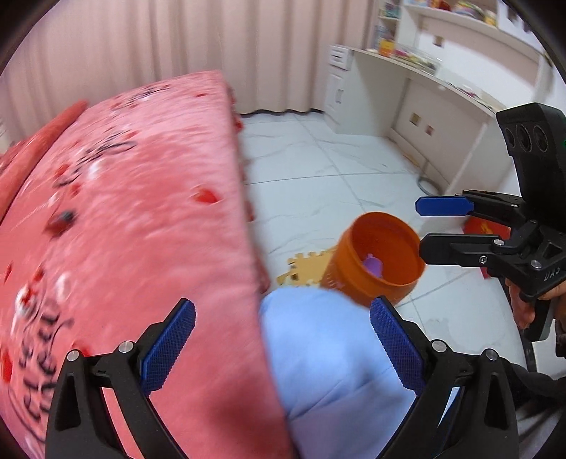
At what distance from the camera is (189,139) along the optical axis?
1.366 feet

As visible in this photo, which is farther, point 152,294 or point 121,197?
point 121,197

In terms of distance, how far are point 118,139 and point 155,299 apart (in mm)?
532

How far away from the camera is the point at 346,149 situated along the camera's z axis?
4.710ft

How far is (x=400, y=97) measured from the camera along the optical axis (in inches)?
53.26

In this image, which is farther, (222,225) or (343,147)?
(343,147)

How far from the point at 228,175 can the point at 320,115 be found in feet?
5.811

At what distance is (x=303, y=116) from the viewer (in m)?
1.766

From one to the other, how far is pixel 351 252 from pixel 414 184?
3.771ft

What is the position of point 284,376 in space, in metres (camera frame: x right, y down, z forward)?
(0.001, 0.150, 0.189)

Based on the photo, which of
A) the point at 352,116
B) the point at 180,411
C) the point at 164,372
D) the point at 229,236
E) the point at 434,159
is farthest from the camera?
the point at 352,116

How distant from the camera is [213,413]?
0.138m

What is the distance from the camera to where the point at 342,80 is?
1254 millimetres

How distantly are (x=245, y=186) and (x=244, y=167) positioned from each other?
0.168 meters

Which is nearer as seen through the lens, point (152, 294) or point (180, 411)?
point (180, 411)

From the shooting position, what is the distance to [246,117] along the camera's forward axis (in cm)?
168.0

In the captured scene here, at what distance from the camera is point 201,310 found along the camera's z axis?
20.8 centimetres

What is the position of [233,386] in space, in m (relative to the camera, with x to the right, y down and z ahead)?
(-0.047, 0.148, 0.165)

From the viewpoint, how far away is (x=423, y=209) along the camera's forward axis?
0.565 feet

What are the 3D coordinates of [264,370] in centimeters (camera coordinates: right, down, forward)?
(-1.9, 14.6, 19.2)

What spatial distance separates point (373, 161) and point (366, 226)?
100.1 centimetres

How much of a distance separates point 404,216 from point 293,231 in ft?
2.055

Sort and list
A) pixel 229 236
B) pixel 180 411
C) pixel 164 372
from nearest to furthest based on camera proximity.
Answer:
pixel 164 372, pixel 180 411, pixel 229 236
